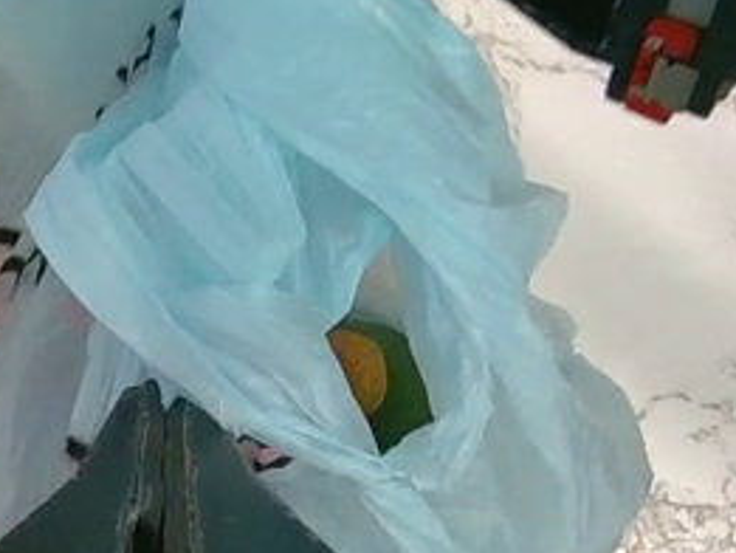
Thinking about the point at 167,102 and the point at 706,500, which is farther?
the point at 706,500

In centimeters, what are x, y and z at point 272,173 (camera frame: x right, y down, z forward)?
(-1.3, -1.4, 14.7)

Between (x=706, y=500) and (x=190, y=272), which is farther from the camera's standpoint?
(x=706, y=500)

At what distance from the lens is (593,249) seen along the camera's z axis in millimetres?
411

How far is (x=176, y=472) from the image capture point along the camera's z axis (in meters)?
0.111

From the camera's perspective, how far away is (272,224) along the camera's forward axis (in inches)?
5.75

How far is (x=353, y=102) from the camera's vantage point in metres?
0.150

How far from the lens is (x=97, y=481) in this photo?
0.348 ft

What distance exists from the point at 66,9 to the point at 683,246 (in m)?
0.304

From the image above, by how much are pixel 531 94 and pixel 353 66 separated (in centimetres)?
26.2

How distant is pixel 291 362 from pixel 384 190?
0.088ft

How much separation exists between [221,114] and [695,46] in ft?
0.244

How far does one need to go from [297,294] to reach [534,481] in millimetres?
51

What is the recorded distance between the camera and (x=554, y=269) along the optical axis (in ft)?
1.327

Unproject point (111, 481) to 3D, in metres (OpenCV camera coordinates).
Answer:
(-0.025, 0.020, 0.106)

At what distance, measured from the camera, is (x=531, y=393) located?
0.564ft

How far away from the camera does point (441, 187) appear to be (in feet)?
0.513

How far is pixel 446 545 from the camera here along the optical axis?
16.3cm

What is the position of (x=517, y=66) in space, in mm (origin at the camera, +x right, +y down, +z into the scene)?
(51, -74, 401)

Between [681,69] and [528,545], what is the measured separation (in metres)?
0.077
